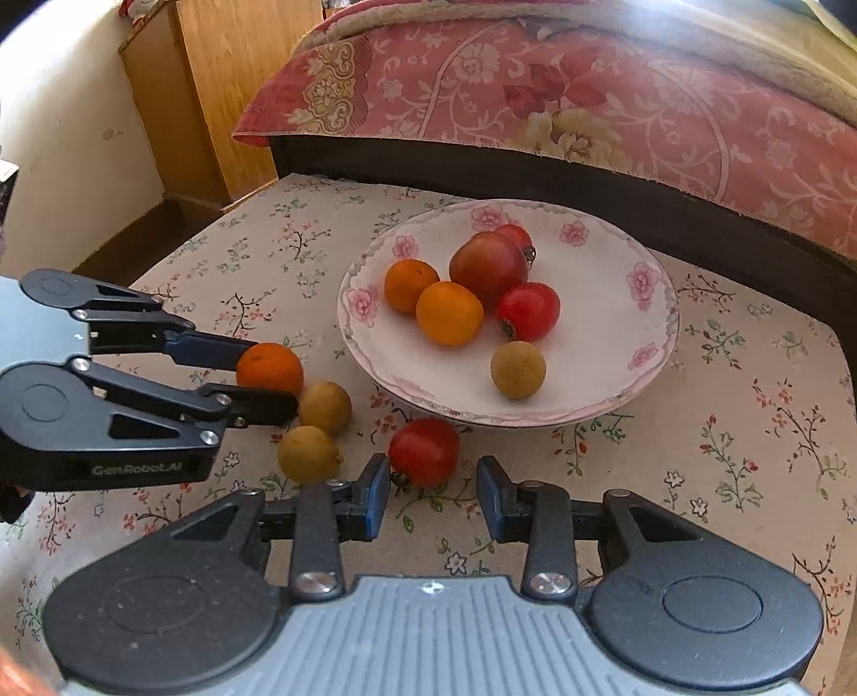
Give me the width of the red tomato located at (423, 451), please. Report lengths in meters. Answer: 0.026 meters
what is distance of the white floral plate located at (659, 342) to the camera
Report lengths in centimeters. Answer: 16.7 centimeters
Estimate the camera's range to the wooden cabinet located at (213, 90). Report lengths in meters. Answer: 0.551 meters
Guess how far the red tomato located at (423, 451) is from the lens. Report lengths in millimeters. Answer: 140 millimeters
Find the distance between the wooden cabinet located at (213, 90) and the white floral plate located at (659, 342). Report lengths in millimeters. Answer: 846 millimeters
